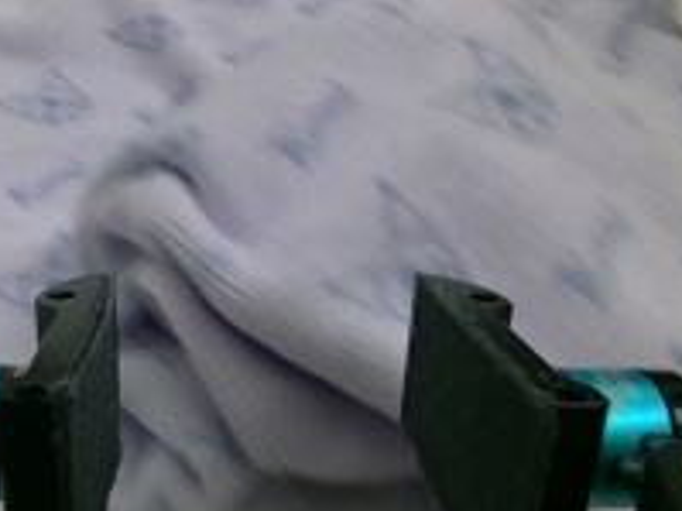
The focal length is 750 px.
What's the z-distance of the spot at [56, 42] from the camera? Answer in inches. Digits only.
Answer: 9.9
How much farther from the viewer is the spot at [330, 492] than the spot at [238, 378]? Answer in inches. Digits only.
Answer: 1.4
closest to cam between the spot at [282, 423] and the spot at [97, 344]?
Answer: spot at [97, 344]
